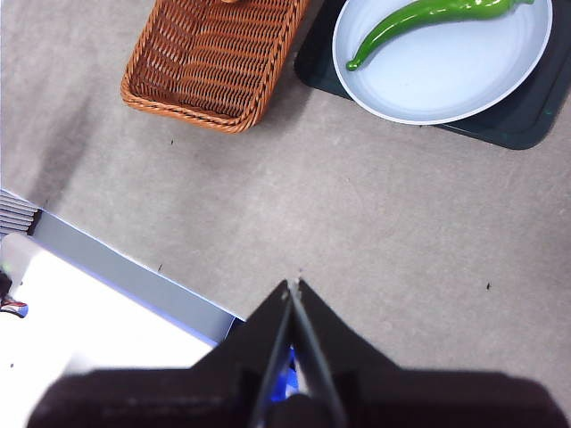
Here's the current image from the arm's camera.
Input: Between pixel (x=332, y=200) and the pepper at pixel (x=428, y=20), how far is it?
A) 20.2 cm
B) 40.6 cm
Output: A) 20.2 cm
Input: From the camera's viewpoint, is pixel (x=171, y=149) closer in than pixel (x=403, y=23)?
A) Yes
B) No
Output: B) No
Input: If you stretched a string from pixel (x=457, y=93) straight to pixel (x=128, y=36), how long would it be?
A) 68.7 cm
B) 30.7 cm
C) 45.9 cm
D) 102.9 cm
Output: C) 45.9 cm
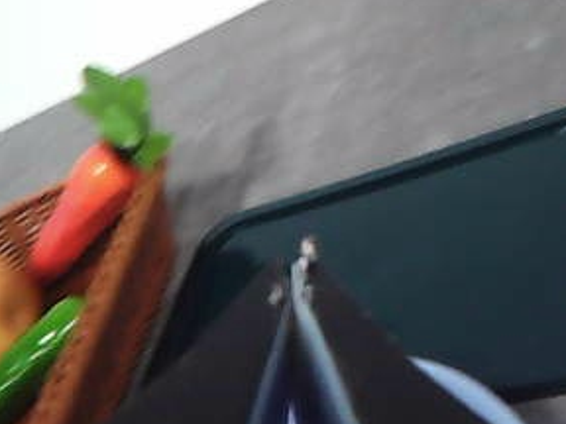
Input: Between pixel (x=427, y=421) and the dark-green pepper at pixel (x=16, y=377), how far is it?
A) 44.7 cm
B) 91.1 cm
Output: A) 44.7 cm
Input: From the camera's viewpoint, is pixel (x=250, y=336) closer in than pixel (x=244, y=242)?
A) Yes
B) No
Output: A) Yes
Input: If you stretched a string from pixel (x=283, y=301) straight to pixel (x=244, y=242), how long would it be?
A) 77.3 cm
B) 41.7 cm
Output: B) 41.7 cm
